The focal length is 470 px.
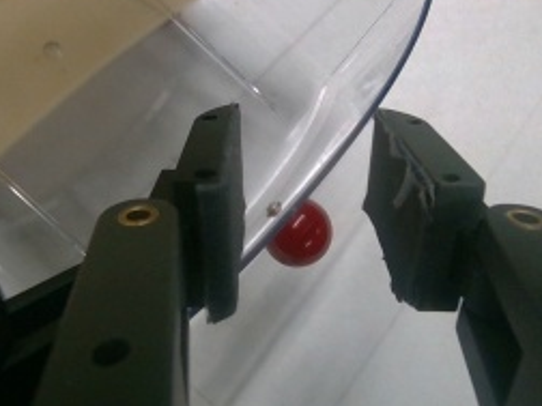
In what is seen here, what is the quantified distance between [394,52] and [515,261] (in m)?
0.137

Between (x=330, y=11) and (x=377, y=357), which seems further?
(x=330, y=11)

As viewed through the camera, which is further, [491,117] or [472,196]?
[491,117]

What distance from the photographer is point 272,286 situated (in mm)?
153

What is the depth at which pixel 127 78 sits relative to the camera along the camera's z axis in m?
0.169

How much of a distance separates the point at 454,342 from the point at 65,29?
166mm

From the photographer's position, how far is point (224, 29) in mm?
180

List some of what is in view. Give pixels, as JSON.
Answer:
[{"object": "red knob", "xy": [300, 233]}]

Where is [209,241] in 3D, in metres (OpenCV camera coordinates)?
(-0.011, 0.007, 0.085)

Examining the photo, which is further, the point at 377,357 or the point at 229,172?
the point at 377,357

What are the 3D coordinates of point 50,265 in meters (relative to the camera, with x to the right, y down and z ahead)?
(-0.069, 0.020, 0.147)

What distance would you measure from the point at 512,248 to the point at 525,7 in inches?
7.04

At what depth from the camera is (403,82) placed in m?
0.183

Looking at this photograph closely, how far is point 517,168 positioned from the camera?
0.585 feet

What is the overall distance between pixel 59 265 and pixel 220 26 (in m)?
0.105

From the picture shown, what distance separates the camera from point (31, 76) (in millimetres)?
147

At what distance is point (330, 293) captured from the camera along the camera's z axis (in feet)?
0.509

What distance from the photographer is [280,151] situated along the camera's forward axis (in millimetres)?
168
